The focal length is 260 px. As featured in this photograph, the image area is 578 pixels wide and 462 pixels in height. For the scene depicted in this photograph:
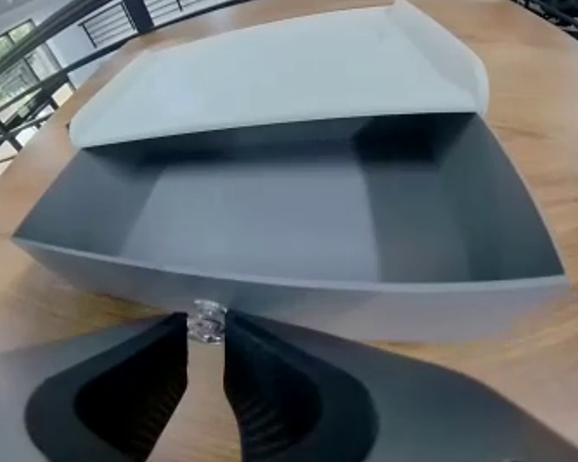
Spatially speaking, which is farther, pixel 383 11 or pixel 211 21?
pixel 211 21

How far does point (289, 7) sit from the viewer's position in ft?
1.473

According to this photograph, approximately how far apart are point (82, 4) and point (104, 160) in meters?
0.988

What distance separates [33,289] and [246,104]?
0.226 meters

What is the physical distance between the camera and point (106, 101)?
0.151 meters

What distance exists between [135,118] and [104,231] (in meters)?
0.087

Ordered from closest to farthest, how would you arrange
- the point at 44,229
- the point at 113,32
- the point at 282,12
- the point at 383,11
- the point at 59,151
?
1. the point at 44,229
2. the point at 383,11
3. the point at 59,151
4. the point at 282,12
5. the point at 113,32

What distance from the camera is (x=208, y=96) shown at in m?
0.134

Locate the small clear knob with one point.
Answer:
(206, 322)

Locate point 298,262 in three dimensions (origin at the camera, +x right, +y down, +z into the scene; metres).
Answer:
(0.005, 0.017, 0.150)

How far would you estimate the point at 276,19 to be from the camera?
1.350ft

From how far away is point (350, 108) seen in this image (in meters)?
0.111

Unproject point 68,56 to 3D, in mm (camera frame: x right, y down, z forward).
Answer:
(-5564, -4603, 4308)

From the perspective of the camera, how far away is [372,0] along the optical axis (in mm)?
416

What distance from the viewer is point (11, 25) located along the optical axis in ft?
8.145

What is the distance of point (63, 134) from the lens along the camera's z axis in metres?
0.299

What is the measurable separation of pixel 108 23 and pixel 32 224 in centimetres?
800.7

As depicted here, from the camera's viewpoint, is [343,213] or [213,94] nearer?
[213,94]
